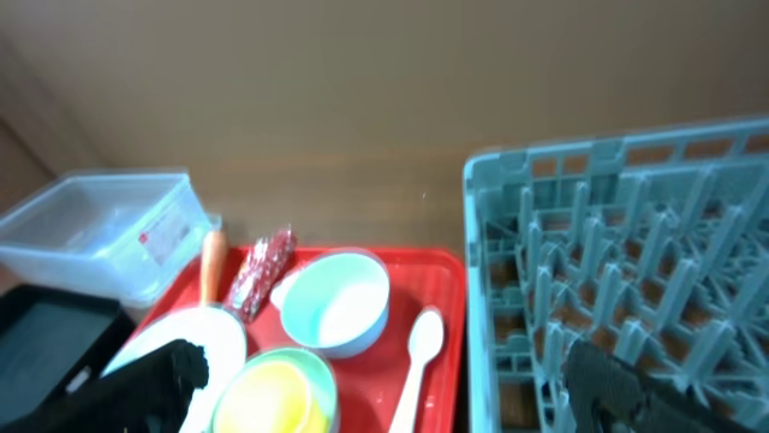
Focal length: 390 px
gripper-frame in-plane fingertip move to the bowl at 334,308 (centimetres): left: 5.6, down: 21.8
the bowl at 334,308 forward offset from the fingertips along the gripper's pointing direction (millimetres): 298
